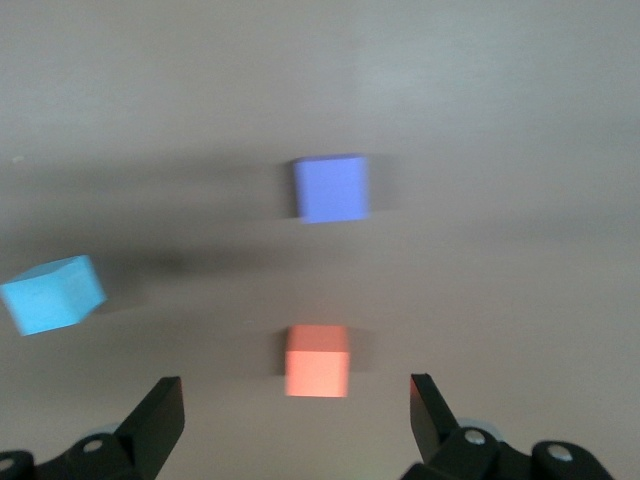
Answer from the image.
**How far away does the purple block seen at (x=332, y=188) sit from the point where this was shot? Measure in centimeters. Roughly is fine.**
~38 cm

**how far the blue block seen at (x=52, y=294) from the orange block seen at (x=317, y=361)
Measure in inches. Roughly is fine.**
~11 in

